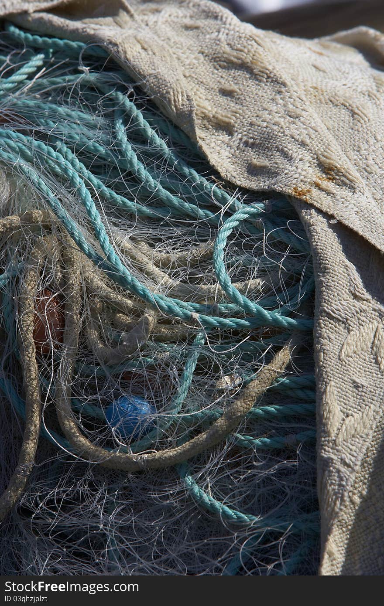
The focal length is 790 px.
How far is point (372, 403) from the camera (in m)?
0.564
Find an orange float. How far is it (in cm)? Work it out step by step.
Pixel: (48, 321)
Endpoints: (46, 353), (49, 290)
Span in pixels = sqrt((49 - 46)**2 + (353 - 290)**2) = 63 px
Physical span ~ 5.0 cm
Distance = focal length * physical span / span in pixels = 790 * 5.0 / 63 = 62.7 cm
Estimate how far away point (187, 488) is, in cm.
59.2
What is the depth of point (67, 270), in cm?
63.1
